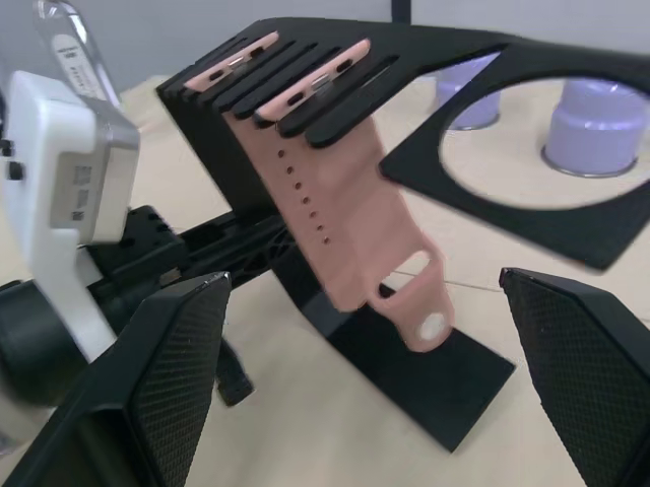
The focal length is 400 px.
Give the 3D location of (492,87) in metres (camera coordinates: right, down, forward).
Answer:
(0.040, -0.038, 0.095)

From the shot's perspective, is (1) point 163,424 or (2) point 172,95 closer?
(1) point 163,424

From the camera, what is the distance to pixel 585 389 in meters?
0.07

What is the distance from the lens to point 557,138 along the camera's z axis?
0.34m

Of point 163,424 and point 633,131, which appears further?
point 633,131

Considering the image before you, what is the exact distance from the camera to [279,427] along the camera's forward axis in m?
0.21

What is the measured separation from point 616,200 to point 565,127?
0.30 meters

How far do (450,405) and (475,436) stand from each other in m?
0.02

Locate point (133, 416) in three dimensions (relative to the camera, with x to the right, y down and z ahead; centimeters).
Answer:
(-2.7, 2.4, 5.6)

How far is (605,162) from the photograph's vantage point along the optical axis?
324 mm

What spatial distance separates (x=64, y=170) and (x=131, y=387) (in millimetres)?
75

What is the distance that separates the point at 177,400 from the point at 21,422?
10.0 cm

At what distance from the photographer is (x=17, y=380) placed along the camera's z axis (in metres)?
0.12

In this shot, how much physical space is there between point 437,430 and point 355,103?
0.16m

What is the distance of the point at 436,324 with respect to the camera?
0.611 feet

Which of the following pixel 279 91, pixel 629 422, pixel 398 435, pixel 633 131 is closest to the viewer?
pixel 629 422

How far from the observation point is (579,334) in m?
0.07

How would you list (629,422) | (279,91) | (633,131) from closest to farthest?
(629,422), (279,91), (633,131)

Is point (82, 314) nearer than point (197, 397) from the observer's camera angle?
No

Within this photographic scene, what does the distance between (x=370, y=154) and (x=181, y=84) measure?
7.0cm

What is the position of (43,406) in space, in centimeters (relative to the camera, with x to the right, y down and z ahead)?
(-9.3, 5.3, 13.0)

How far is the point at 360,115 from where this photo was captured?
10.0cm

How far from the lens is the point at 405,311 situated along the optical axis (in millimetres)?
172
